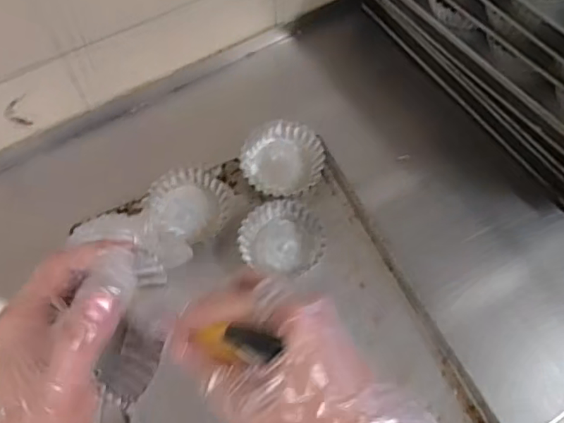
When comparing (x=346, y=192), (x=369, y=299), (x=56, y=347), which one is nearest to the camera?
(x=56, y=347)

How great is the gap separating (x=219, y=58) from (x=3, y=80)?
29.7 cm

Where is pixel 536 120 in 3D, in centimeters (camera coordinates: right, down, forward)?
(30.8, -11.0, 65.0)

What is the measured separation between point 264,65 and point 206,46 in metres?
0.10

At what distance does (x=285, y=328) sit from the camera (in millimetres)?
274

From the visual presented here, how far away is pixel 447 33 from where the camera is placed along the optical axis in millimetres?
701

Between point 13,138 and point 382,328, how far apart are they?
528 millimetres

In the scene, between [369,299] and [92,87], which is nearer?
[369,299]

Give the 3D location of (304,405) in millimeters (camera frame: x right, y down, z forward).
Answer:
(11, 99, 272)

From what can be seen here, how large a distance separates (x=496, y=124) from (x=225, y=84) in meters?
0.39

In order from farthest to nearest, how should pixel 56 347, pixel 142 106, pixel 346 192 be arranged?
pixel 142 106, pixel 346 192, pixel 56 347

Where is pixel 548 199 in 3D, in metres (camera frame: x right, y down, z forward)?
(0.334, -0.015, 0.671)

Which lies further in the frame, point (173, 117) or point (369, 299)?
point (173, 117)

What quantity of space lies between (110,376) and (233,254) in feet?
0.91

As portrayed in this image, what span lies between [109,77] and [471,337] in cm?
56.1

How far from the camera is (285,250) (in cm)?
63.1

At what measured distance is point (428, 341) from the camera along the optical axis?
22.44 inches

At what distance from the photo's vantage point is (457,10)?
2.196ft

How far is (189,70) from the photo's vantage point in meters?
0.78

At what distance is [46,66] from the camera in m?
0.65

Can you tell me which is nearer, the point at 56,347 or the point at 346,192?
the point at 56,347

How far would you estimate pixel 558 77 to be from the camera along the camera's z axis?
0.59 meters

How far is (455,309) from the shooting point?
629mm
